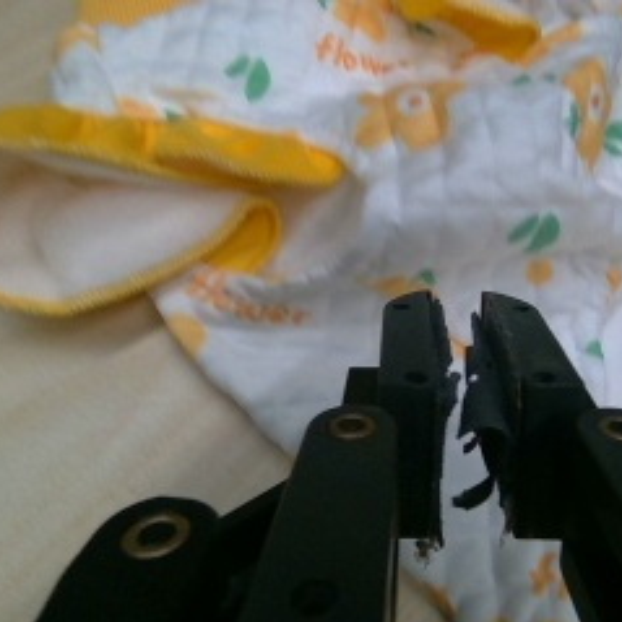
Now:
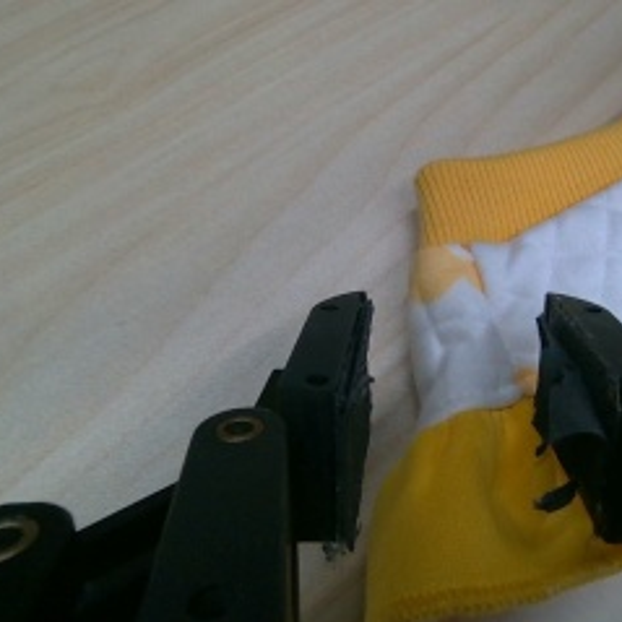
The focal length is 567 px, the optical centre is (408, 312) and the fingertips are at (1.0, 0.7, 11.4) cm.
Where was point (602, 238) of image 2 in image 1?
[200, 19]
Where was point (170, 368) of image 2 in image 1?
out of view
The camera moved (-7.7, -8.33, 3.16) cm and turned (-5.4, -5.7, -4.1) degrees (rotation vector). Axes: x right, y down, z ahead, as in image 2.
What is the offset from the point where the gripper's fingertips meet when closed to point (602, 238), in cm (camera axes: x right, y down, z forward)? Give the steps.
In image 1: (200, 19)
Lens distortion: small
Without the rotation = (200, 19) rotated by (5.4, 5.7, 4.1) degrees = (276, -55)
Parallax in x = 276 - 602 = -326 px
Pixels from centre = 276 - 408 = -132 px
Depth = (focal length * move right - pixels from centre * move ahead) / parallax = (567 * (-7.7) - (-132) * 3.16) / (-326) = (-4365.9 - (-417.12)) / (-326) = -3948.78 / (-326) = 12.1 cm
Right of the camera = (x - centre x) * depth / focal length = (602 - 408) * 12.1 / 567 = 4.1 cm
Down from the camera = (y - centre y) * depth / focal length = (238 - 312) * 12.1 / 567 = -1.6 cm
From the fingertips = (right, down, depth) - fingertips = (4.1, -1.6, 12.1) - (1.0, 0.7, 11.4) = (3.1, -2.3, 0.7) cm
Between the fingers? no
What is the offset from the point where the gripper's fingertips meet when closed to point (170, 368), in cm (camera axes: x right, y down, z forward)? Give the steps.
In image 1: out of view, so can't triangulate
Estimated depth: about 12.2 cm
Right of the camera = (x - centre x) * depth / focal length = (170 - 408) * 12.2 / 567 = -5.1 cm
Down from the camera = (y - centre y) * depth / focal length = (368 - 312) * 12.2 / 567 = 1.2 cm
From the fingertips = (right, down, depth) - fingertips = (-5.1, 1.2, 12.2) - (1.0, 0.7, 11.4) = (-6.1, 0.5, 0.8) cm
Between the fingers? no
